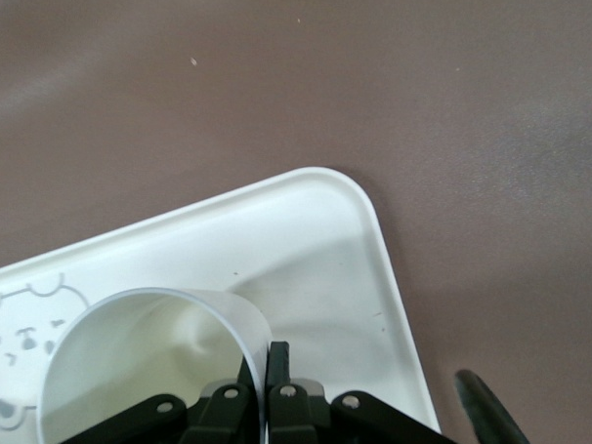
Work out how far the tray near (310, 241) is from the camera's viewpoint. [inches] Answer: ~8.1 inches.
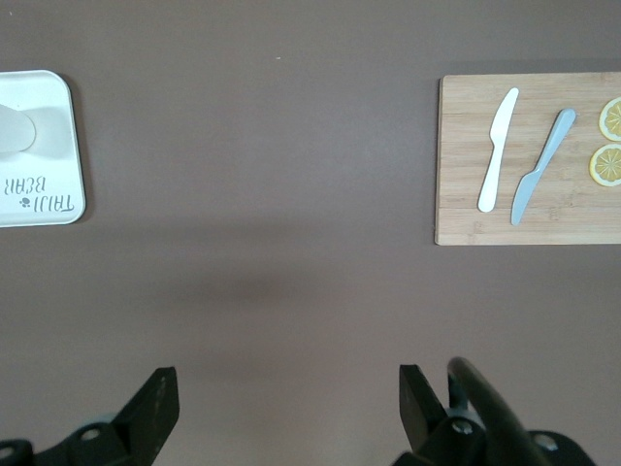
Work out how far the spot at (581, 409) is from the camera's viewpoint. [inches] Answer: ~23.1 inches.
